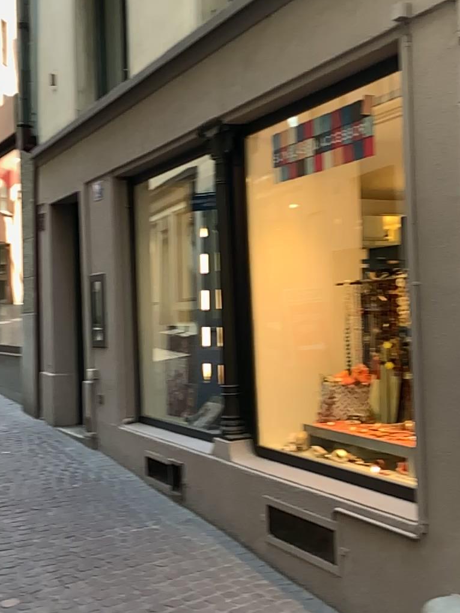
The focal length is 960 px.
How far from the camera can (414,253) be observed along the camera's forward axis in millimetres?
4043

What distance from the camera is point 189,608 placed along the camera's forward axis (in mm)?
4819

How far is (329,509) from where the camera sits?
483 centimetres

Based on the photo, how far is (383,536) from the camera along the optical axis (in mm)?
4388

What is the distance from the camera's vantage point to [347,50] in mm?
4533

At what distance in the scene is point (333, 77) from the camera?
488 centimetres

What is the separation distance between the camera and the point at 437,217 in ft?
12.8

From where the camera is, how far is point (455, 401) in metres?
3.86
